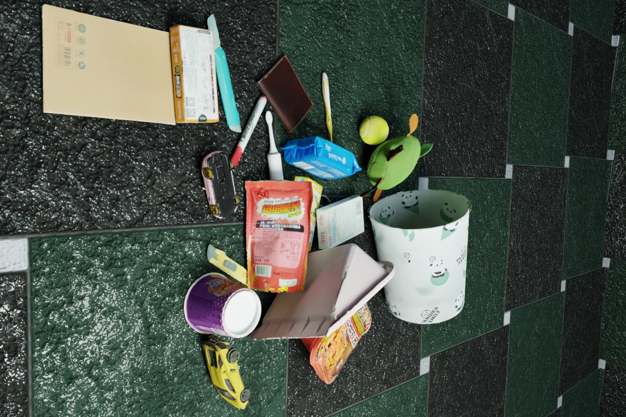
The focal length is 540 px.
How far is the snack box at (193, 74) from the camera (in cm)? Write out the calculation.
Edges: (190, 27), (197, 122)
Real size ≈ 15.9 cm
Size in the image = sqrt((197 - 190)^2 + (122 - 27)^2) = 95 px
Distance from the camera = focal length * real size / size in the image = 540 * 15.9 / 95 = 90.4 cm
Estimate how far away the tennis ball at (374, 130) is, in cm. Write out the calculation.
Edges: (358, 130), (389, 130)
Real size ≈ 6.8 cm
Size in the image = 389 - 358 = 31 px
Distance from the camera = focal length * real size / size in the image = 540 * 6.8 / 31 = 118.5 cm
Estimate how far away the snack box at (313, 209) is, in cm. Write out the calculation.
Edges: (295, 176), (310, 249)
Real size ≈ 14.9 cm
Size in the image = sqrt((310 - 295)^2 + (249 - 176)^2) = 75 px
Distance from the camera = focal length * real size / size in the image = 540 * 14.9 / 75 = 107.3 cm
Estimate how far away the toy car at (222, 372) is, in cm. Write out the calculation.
Edges: (216, 337), (236, 407)
Real size ≈ 13.0 cm
Size in the image = sqrt((236 - 216)^2 + (407 - 337)^2) = 73 px
Distance from the camera = focal length * real size / size in the image = 540 * 13.0 / 73 = 96.2 cm
